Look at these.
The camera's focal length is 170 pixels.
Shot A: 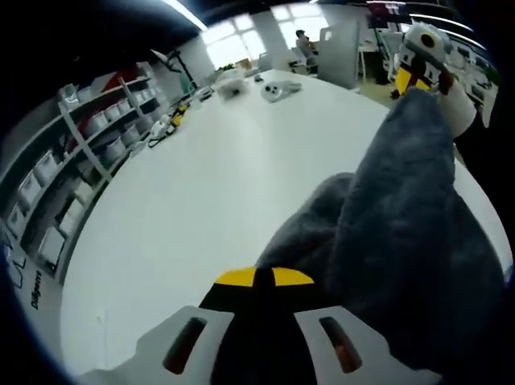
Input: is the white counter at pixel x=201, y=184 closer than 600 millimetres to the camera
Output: Yes.
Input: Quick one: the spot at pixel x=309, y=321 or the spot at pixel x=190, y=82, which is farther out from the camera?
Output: The spot at pixel x=190, y=82.
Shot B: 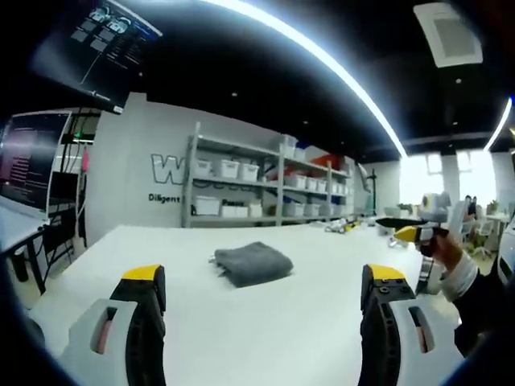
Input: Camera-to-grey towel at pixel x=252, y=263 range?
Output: ~416 millimetres.
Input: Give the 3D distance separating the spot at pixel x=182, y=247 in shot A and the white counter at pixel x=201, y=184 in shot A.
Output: ~112 millimetres.
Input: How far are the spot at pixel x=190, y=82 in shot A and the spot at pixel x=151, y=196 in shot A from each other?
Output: ~1631 millimetres.
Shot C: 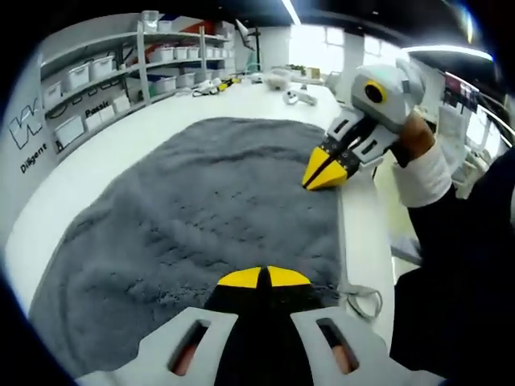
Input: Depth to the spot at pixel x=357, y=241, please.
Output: ~139 millimetres.
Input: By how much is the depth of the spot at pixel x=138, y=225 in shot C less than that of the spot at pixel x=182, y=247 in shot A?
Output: 37 millimetres.
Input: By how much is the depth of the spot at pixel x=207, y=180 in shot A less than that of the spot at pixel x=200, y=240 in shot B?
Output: 517 millimetres.
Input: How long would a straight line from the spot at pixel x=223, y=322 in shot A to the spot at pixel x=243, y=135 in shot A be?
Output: ~328 millimetres.
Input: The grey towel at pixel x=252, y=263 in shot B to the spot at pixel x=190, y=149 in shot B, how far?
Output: ~2675 millimetres.
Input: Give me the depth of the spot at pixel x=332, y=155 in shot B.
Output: ~4928 millimetres.
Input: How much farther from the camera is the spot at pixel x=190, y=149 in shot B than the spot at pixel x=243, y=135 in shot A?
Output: 2317 millimetres.
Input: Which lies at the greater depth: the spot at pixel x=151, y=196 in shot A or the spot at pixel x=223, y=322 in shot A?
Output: The spot at pixel x=151, y=196 in shot A.
